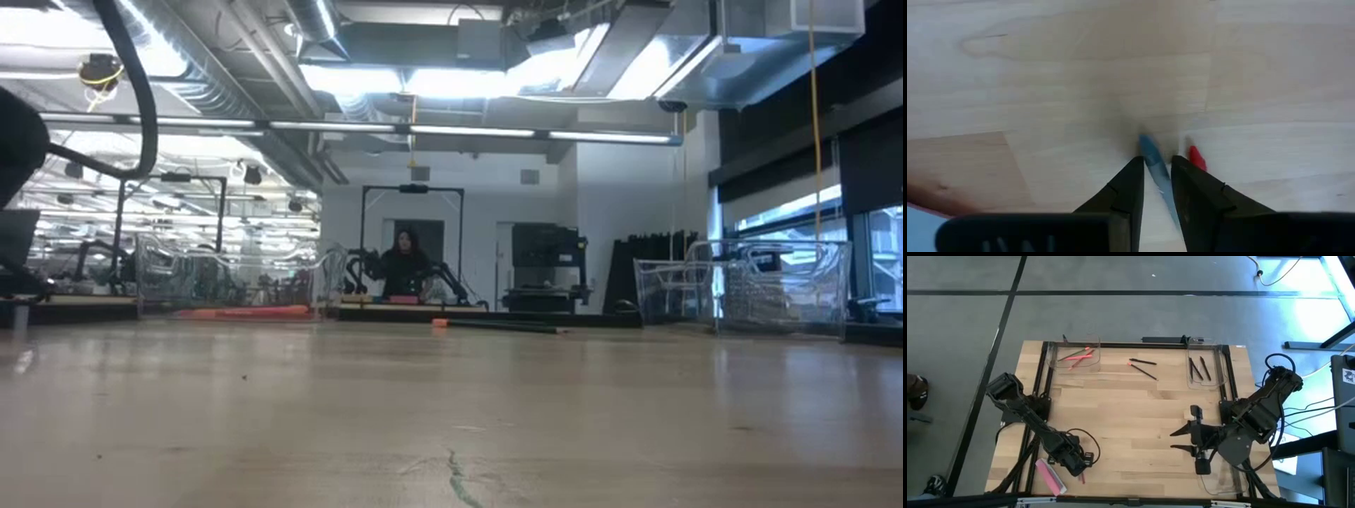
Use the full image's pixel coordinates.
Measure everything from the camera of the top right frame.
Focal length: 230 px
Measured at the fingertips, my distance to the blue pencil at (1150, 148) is 10 mm.
